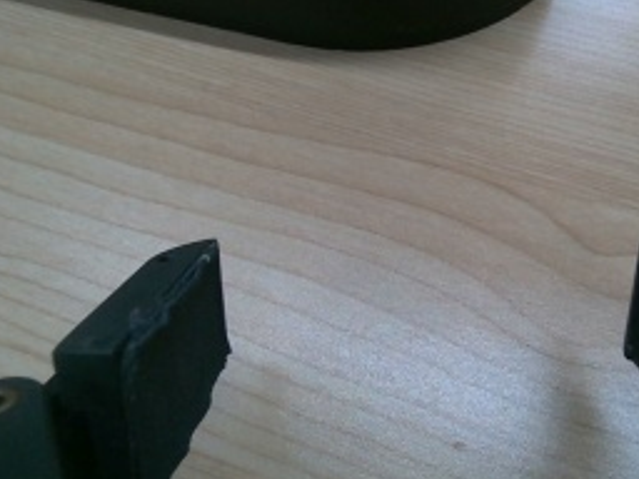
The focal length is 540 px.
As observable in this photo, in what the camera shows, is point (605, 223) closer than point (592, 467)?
No

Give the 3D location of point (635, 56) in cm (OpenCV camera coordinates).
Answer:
(9.5, -5.6, 15.4)

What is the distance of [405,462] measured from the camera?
0.110 metres

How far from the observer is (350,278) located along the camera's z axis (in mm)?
131

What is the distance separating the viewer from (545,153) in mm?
141

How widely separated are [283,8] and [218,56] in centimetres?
2.6

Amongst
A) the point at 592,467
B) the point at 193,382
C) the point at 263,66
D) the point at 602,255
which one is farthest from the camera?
the point at 263,66

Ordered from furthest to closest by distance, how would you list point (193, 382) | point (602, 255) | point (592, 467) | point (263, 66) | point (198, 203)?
point (263, 66) → point (198, 203) → point (602, 255) → point (592, 467) → point (193, 382)

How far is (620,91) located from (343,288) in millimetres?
100

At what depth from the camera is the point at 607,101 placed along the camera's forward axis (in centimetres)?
14.7

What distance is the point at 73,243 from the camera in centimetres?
14.5

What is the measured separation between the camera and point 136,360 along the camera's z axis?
0.217ft

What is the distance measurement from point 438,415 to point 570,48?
118 millimetres

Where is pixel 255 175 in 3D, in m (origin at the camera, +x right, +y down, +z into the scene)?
(-0.017, -0.017, 0.149)

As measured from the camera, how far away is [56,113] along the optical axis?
0.553ft

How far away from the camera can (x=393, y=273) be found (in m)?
0.130

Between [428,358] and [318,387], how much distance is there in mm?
25

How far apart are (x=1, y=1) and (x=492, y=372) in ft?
0.660

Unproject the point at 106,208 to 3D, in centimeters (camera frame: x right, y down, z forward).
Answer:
(-5.6, -0.8, 15.0)

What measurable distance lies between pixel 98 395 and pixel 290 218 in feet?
0.267

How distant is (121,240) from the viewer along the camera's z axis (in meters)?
0.144

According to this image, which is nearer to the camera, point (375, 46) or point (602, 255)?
point (602, 255)

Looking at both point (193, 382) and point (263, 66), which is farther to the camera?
point (263, 66)
